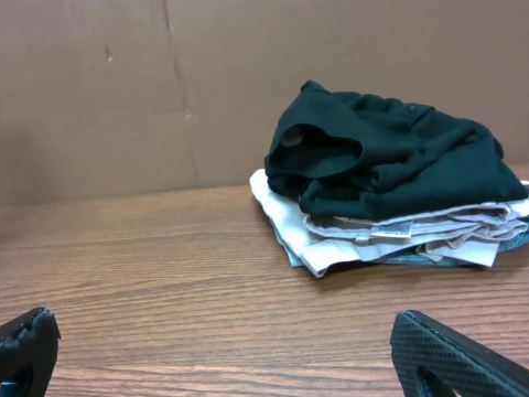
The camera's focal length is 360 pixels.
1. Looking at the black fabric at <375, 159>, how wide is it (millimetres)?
About 240 millimetres.
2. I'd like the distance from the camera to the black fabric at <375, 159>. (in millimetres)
Depth: 339 millimetres.
